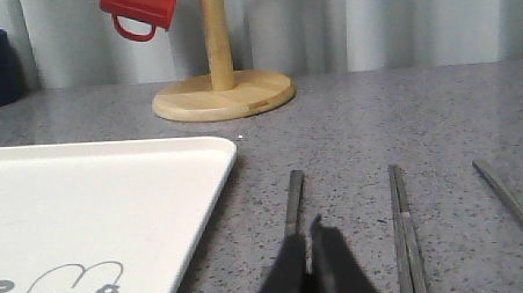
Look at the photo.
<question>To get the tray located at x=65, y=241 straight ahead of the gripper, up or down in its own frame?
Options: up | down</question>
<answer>down</answer>
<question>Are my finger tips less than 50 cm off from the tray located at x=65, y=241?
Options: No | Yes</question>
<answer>Yes</answer>
